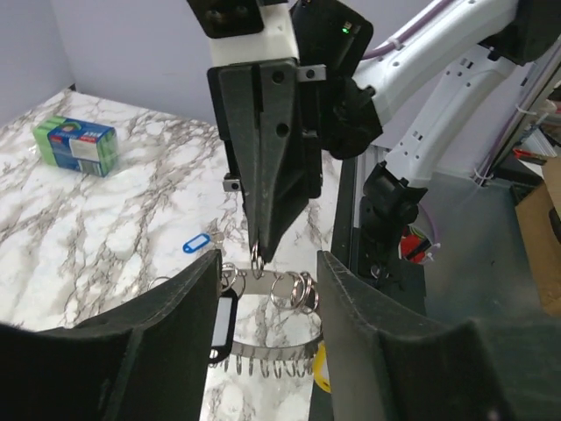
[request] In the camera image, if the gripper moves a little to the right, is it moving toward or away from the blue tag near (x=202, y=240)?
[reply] away from
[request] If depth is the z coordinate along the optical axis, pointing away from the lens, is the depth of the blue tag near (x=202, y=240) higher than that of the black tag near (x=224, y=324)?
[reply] yes
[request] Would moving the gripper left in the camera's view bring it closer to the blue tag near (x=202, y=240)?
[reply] yes
